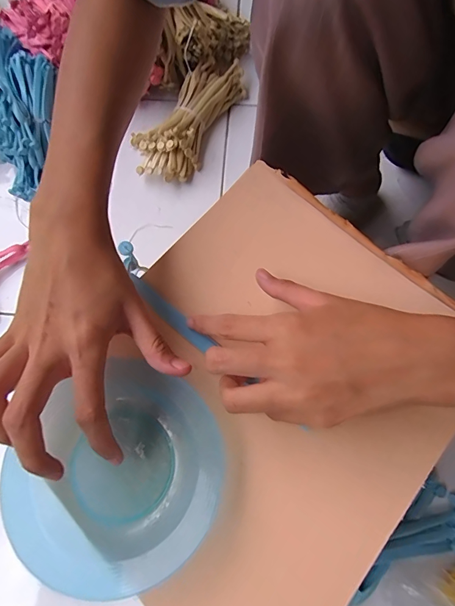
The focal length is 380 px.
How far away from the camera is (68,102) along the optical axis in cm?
25.4

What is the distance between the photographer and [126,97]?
0.271 meters

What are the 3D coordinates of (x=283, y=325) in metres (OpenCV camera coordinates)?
(0.032, 0.013, 0.219)

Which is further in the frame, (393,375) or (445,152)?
(445,152)

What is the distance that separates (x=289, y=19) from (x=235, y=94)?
1.418 feet

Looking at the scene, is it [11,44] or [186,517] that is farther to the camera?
[11,44]

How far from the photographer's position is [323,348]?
20.7 cm

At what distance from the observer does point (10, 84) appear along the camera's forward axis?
55.8cm

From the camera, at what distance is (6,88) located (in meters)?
0.549

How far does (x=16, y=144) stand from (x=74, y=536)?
0.531 metres

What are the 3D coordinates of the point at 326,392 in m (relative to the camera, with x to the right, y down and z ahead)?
(0.054, 0.048, 0.206)

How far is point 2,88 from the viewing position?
551 mm

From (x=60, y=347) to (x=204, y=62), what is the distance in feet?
1.895

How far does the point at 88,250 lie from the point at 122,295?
0.113 feet

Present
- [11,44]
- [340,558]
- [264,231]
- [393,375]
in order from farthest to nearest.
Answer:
[11,44] > [264,231] > [340,558] > [393,375]

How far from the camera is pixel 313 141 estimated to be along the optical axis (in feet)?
1.070

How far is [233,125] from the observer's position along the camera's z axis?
0.639 metres

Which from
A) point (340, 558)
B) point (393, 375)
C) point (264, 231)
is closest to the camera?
point (393, 375)

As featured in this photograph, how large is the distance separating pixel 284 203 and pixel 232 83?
423mm

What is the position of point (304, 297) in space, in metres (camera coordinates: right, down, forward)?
(0.049, -0.004, 0.242)

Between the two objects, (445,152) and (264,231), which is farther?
(264,231)

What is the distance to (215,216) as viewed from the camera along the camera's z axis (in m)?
0.305

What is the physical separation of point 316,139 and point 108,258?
207 millimetres
